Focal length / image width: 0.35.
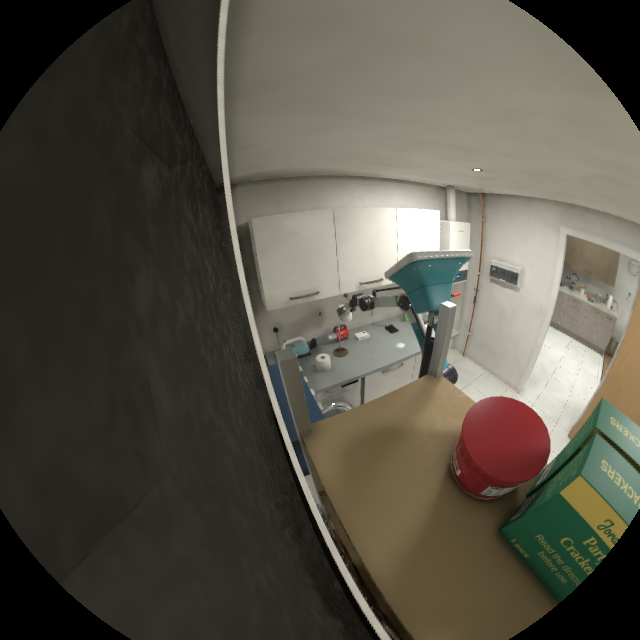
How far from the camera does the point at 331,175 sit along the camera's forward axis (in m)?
1.571

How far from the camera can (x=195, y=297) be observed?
14.45 inches

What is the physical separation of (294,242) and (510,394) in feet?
10.102

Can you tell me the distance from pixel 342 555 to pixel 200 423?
70.95 inches

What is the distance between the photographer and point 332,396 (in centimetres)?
167.2

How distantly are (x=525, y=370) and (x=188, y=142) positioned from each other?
11.341 ft

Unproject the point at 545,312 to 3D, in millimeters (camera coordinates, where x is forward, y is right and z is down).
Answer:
(1567, 2485, -83)

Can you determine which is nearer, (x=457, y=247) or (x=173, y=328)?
(x=173, y=328)

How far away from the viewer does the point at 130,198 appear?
13.3cm

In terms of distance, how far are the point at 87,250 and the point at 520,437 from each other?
53.2 centimetres

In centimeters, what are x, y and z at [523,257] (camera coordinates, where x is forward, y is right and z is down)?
(170.4, 228.5, -70.2)

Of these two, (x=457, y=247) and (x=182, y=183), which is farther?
(x=457, y=247)

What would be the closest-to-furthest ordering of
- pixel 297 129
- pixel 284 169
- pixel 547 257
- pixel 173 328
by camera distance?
pixel 173 328
pixel 297 129
pixel 284 169
pixel 547 257

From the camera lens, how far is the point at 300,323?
78.72 inches

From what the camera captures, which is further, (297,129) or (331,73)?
(297,129)

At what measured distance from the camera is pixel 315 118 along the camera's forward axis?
526 millimetres

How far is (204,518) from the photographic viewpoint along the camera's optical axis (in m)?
0.121

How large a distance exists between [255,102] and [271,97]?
0.046 meters

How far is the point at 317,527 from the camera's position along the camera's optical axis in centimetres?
122.4

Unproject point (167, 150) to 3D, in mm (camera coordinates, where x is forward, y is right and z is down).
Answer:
(227, -247, -274)

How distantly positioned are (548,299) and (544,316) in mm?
202

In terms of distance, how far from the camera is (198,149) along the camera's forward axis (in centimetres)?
53.1

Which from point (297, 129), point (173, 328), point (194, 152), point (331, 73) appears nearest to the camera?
point (173, 328)
